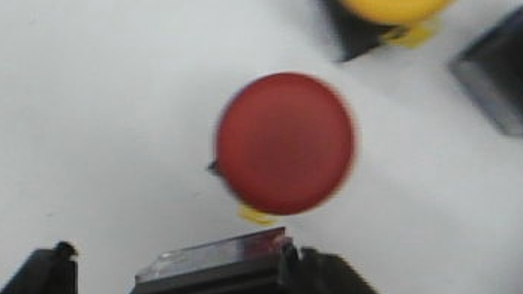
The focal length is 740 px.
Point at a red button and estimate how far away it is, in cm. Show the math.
Pixel: (285, 129)
Edges: (229, 184), (342, 102)
Apparent size = sqrt((342 - 229)^2 + (184 - 102)^2) = 140 px
Actual size: about 3.7 cm
Depth = focal length * actual size / apparent size = 740 * 3.7 / 140 = 19.6 cm
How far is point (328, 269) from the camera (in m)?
0.11
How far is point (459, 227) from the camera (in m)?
0.27
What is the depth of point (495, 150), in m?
0.27
